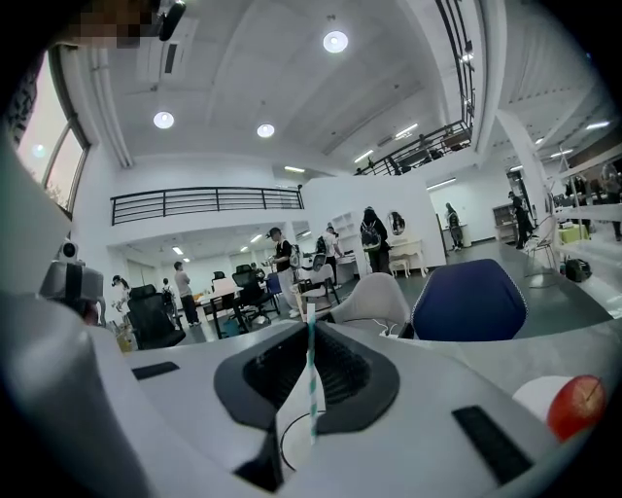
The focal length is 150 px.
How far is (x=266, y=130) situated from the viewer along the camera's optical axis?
3594 mm

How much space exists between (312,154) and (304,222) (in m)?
3.645

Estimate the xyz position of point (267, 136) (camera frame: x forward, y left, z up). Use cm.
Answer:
(481.8, 176.1, 451.0)

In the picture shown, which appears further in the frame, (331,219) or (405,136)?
(405,136)

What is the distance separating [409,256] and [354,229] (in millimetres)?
1597

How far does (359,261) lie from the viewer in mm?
3670

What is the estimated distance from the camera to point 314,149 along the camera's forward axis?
6.247 meters

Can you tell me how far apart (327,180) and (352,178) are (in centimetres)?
93.3

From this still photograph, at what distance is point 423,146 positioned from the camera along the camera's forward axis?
3.432 meters

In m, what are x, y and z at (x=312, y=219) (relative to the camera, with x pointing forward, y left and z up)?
(5.119, -0.004, 1.111)

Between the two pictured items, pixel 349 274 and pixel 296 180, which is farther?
pixel 296 180

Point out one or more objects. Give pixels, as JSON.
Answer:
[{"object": "clear cup", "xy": [288, 439]}, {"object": "apple", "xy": [574, 407]}]

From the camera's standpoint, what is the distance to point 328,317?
0.881 metres

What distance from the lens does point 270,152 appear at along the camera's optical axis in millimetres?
5058

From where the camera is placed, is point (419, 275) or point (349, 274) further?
point (349, 274)

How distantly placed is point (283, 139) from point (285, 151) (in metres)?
0.515

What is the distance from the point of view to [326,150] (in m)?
6.384

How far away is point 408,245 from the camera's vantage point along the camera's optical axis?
276.6 cm
